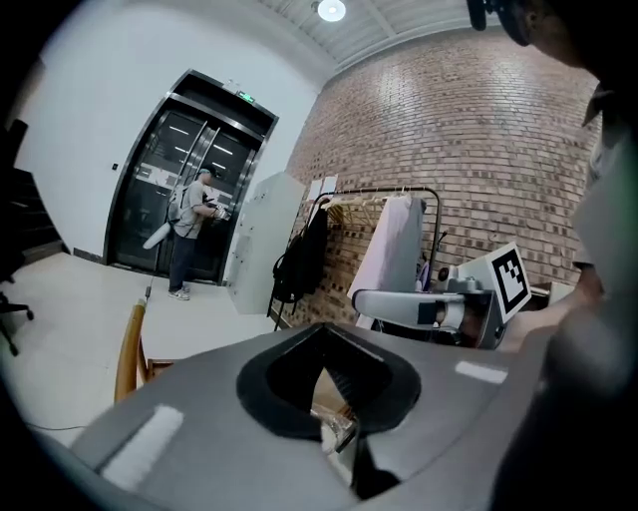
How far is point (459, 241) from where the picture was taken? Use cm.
Approximately 71.6cm.

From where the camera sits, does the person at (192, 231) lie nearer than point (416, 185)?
nope

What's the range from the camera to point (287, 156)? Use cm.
About 261.4cm.

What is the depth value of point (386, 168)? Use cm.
It's about 116.3cm away.

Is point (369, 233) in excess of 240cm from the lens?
nope

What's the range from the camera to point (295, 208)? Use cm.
About 190.8cm.

